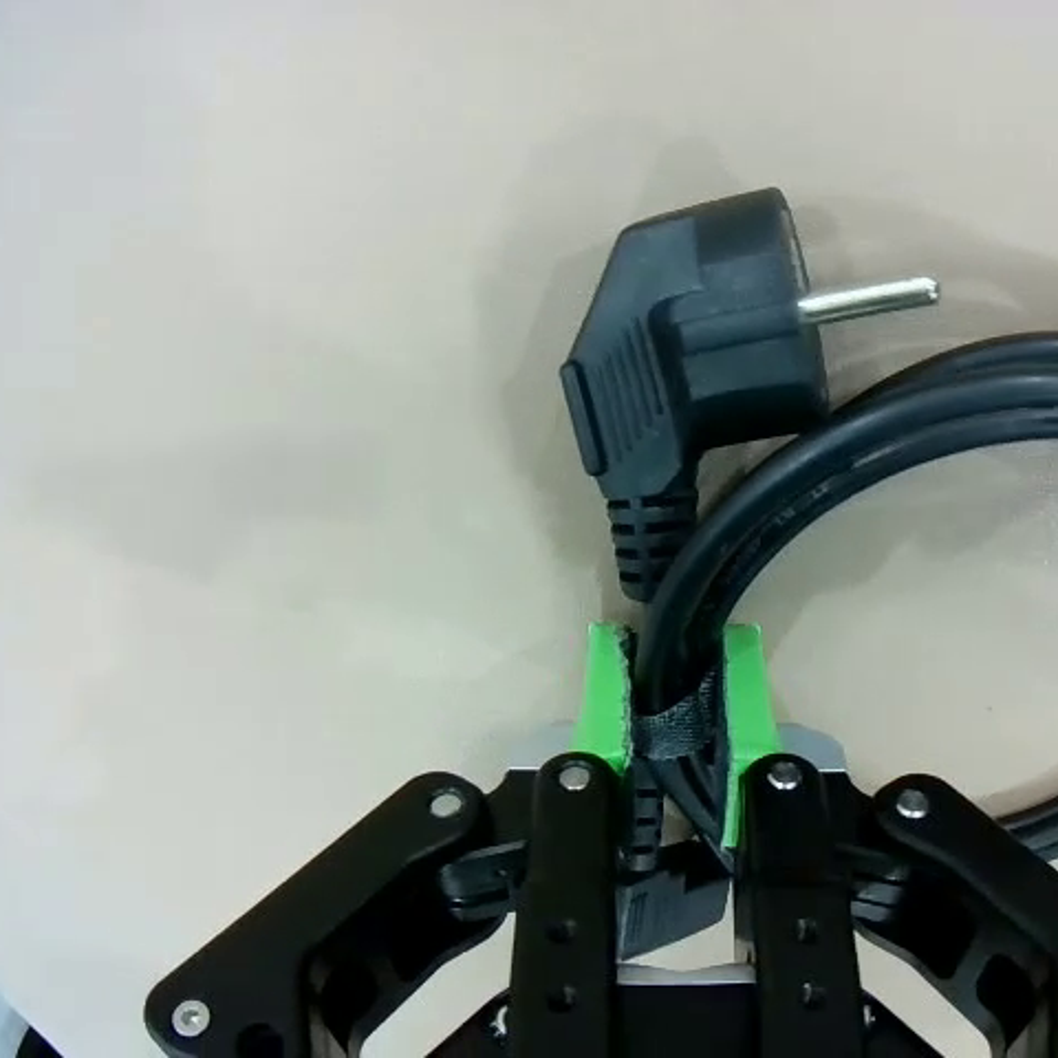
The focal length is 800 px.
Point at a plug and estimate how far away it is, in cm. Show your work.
Position in the image: (695, 358)
Edge pixels: (604, 267), (778, 435)
Apparent size = sqrt((778 - 604)^2 + (435 - 267)^2) = 242 px
Actual size: about 3.7 cm
Depth = focal length * actual size / apparent size = 800 * 3.7 / 242 = 12.2 cm
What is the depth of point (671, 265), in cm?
11.1
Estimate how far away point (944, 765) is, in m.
0.172
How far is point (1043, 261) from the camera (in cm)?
12.2
